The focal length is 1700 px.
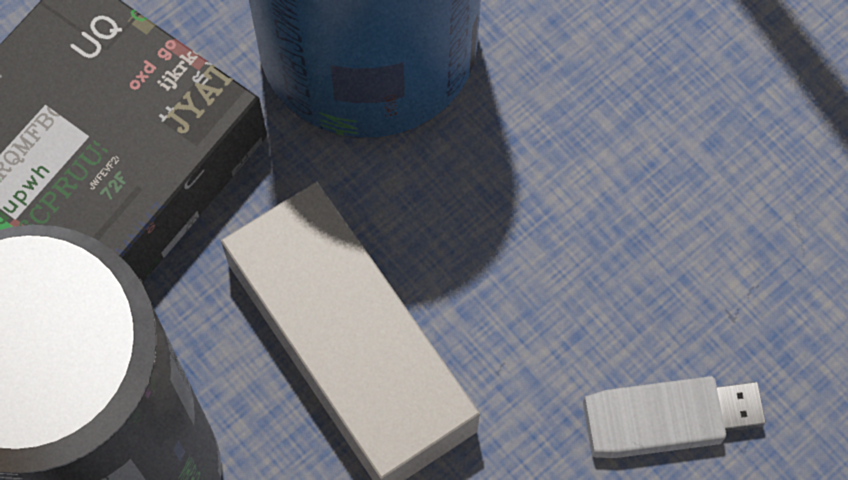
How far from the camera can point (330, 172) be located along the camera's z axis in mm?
504

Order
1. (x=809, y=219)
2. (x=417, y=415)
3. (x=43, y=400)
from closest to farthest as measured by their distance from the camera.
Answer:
(x=43, y=400), (x=417, y=415), (x=809, y=219)

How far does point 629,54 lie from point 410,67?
0.09m

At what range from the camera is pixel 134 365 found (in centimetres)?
34.6

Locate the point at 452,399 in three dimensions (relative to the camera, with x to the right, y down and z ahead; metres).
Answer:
(0.008, 0.043, 0.458)

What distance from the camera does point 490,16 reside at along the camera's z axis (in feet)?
1.71

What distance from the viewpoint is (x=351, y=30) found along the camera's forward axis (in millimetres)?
437

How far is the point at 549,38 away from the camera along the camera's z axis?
0.52 metres

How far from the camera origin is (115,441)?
34.8cm

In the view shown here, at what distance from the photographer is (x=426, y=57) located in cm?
46.3

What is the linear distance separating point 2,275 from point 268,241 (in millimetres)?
130

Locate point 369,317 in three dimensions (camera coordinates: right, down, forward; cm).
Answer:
(-1.5, 2.1, 46.5)

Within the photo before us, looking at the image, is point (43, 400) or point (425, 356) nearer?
point (43, 400)

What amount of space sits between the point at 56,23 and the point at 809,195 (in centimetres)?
22.5

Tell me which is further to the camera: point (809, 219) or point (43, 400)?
point (809, 219)

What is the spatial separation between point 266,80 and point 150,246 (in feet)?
0.22

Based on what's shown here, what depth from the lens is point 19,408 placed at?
0.34 m

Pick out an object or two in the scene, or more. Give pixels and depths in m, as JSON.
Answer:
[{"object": "block", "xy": [350, 336], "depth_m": 0.464}]
